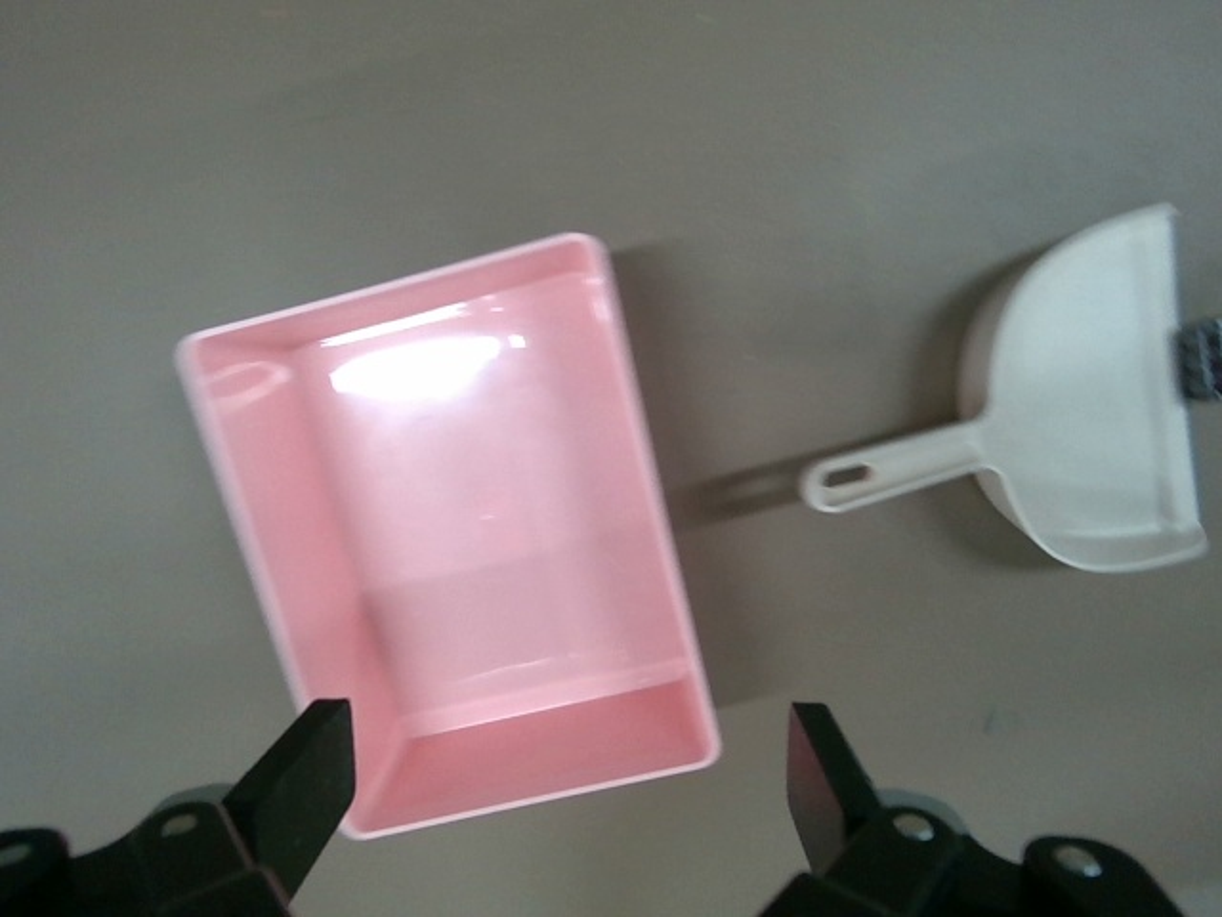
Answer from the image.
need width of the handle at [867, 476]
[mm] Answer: 32mm.
